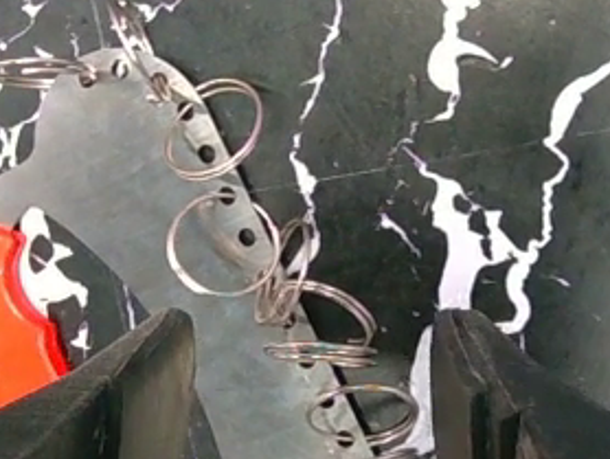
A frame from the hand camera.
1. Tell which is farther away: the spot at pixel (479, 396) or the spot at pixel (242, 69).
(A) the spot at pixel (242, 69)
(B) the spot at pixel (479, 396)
(A)
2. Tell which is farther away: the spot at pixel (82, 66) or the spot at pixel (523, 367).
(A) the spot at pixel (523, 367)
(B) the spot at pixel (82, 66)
(B)
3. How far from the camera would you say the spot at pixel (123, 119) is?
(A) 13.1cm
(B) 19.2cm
(B)
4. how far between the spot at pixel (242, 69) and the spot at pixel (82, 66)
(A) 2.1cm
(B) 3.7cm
(B)
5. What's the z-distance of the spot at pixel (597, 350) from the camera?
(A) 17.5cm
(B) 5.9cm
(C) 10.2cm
(A)
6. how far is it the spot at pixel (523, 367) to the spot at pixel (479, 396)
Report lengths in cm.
1.3cm.
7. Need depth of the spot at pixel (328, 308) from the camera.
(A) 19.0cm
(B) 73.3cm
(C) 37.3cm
(A)
